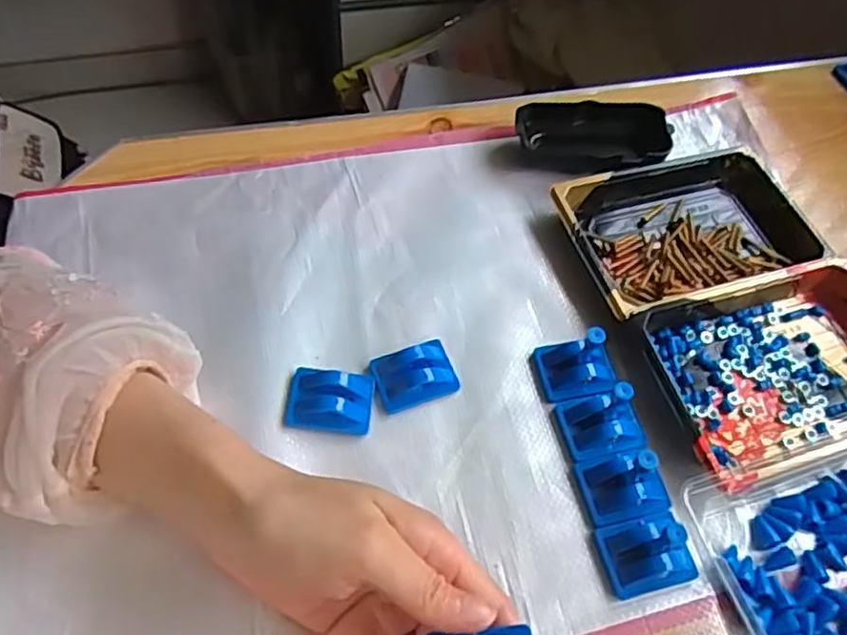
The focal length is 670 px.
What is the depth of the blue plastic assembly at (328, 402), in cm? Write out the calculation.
Opposite edges: (284, 402), (373, 402)
Physical span ~ 4.8 cm
Apparent span = 373 - 284 = 89 px
Distance from the camera = focal length * physical span / apparent span = 670 * 4.8 / 89 = 36.1 cm
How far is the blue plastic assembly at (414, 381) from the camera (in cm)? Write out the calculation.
Opposite edges: (375, 393), (453, 367)
Physical span ~ 4.7 cm
Apparent span = sqrt((453 - 375)**2 + (393 - 367)**2) = 82 px
Distance from the camera = focal length * physical span / apparent span = 670 * 4.7 / 82 = 38.4 cm
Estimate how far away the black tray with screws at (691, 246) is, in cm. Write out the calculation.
Opposite edges: (580, 258), (798, 210)
Physical span ~ 15.2 cm
Apparent span = sqrt((798 - 580)**2 + (258 - 210)**2) = 223 px
Distance from the camera = focal length * physical span / apparent span = 670 * 15.2 / 223 = 45.7 cm
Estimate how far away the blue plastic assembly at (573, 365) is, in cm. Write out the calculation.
Opposite edges: (535, 380), (609, 357)
Physical span ~ 4.4 cm
Apparent span = sqrt((609 - 535)**2 + (380 - 357)**2) = 77 px
Distance from the camera = focal length * physical span / apparent span = 670 * 4.4 / 77 = 38.3 cm
